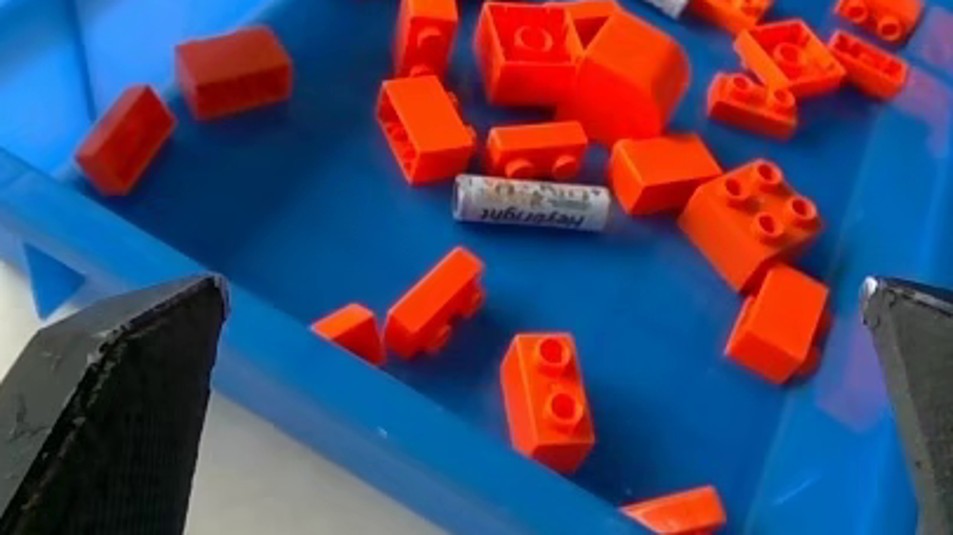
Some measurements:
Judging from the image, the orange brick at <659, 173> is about 0.033 m long.
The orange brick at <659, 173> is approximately 0.022 m in width.
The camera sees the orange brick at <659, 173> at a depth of 0.277 m.
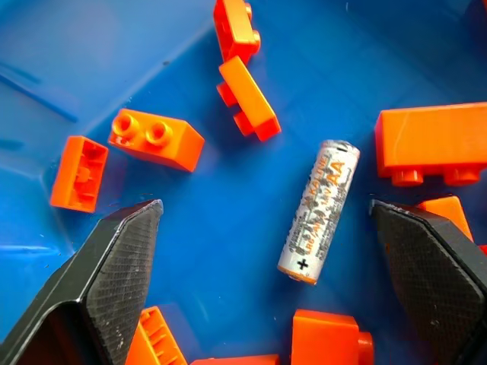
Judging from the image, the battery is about 0.048 m long.
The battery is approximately 0.014 m in width.
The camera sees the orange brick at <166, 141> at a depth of 0.117 m.
